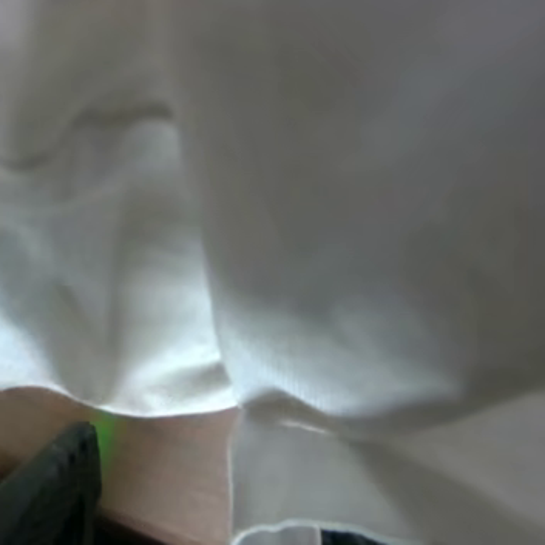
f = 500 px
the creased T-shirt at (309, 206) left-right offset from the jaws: right 1.3 cm
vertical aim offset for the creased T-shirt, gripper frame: up 5.3 cm
